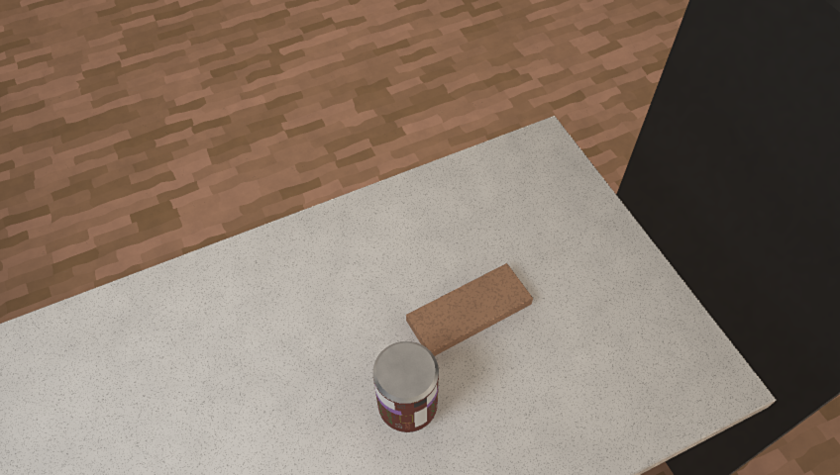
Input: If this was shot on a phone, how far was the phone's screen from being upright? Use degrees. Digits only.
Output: 57
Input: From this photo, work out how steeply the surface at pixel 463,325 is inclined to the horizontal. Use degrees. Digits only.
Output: 0
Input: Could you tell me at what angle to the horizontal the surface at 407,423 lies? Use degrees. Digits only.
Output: 90
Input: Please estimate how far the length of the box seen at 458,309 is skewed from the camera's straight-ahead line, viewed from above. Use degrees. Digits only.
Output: 61
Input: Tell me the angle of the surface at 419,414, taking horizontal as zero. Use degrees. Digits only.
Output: 90
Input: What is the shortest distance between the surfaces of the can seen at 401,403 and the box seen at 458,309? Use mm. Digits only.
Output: 30
